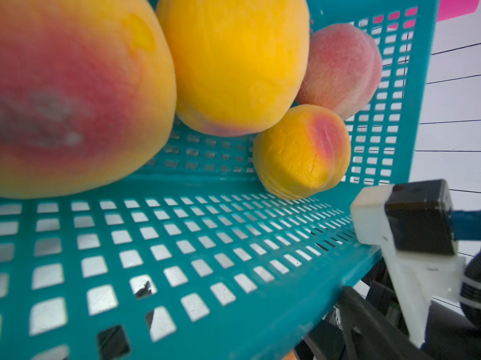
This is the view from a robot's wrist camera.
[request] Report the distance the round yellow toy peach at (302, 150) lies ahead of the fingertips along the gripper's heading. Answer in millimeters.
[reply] ~70 millimeters
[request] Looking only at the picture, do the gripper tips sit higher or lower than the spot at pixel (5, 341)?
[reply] Higher
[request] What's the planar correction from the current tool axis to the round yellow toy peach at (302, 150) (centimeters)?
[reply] Right 4.4 centimeters and up 4.2 centimeters
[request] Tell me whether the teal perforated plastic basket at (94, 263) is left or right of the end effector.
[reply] Left
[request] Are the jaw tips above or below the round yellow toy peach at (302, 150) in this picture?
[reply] Below
